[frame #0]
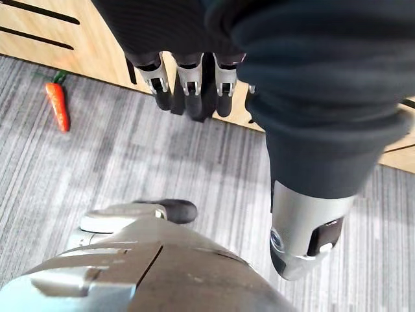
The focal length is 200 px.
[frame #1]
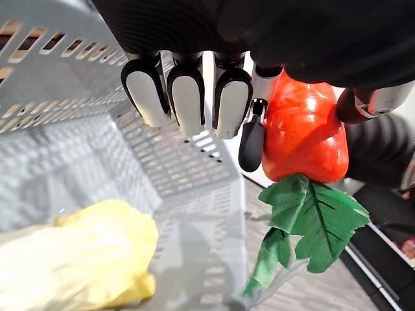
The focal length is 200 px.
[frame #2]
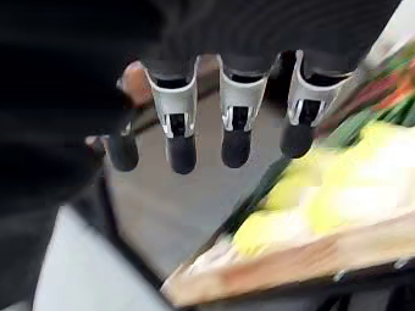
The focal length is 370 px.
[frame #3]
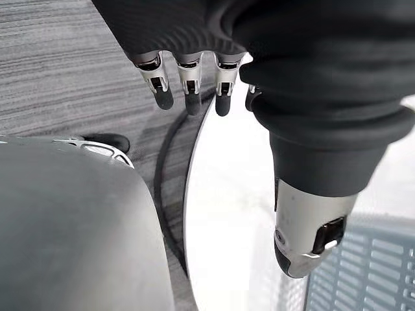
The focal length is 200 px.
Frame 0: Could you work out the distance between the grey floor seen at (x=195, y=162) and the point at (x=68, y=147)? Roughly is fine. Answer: 38 centimeters
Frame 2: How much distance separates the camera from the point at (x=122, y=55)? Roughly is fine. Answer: 7 centimeters
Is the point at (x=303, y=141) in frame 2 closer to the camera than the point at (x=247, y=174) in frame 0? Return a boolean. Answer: true
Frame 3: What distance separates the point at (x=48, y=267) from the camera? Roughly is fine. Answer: 11 centimeters
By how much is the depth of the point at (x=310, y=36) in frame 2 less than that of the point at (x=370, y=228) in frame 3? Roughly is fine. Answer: 16 centimeters
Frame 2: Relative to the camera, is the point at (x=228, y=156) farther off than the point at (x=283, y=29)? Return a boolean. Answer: true
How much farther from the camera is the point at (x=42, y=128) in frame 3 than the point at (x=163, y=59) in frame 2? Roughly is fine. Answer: 40 centimeters
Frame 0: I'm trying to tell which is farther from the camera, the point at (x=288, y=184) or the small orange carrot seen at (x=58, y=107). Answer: the small orange carrot seen at (x=58, y=107)
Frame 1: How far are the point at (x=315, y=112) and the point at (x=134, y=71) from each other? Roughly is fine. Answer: 9 centimeters
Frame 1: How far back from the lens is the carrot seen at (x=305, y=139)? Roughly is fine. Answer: 11 centimeters
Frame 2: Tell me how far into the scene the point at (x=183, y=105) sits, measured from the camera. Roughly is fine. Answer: 15 centimeters
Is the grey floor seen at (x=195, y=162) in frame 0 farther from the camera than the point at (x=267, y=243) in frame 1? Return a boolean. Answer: true
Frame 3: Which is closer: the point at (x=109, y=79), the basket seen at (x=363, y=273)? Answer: the basket seen at (x=363, y=273)
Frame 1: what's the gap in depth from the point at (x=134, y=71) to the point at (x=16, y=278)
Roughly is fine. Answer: 4 centimeters
